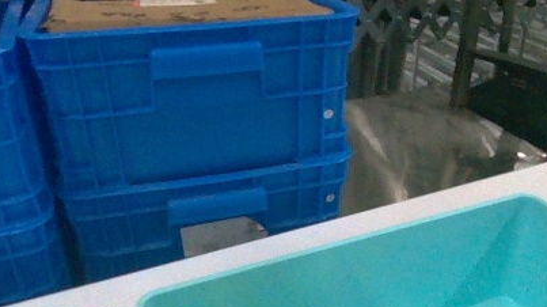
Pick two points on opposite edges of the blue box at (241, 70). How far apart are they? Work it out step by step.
Physical span ≈ 29.7 cm
Edges: (44, 98), (348, 55)
Apparent span = sqrt((348 - 44)^2 + (98 - 55)^2) = 307 px
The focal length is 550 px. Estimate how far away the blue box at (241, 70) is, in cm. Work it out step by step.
Distance = focal length * physical span / apparent span = 550 * 29.7 / 307 = 53.2 cm
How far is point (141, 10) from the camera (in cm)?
61.9
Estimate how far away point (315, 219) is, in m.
0.654
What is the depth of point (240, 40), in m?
0.520
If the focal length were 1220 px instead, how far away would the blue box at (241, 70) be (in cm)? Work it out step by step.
Distance = focal length * physical span / apparent span = 1220 * 29.7 / 307 = 118.0 cm
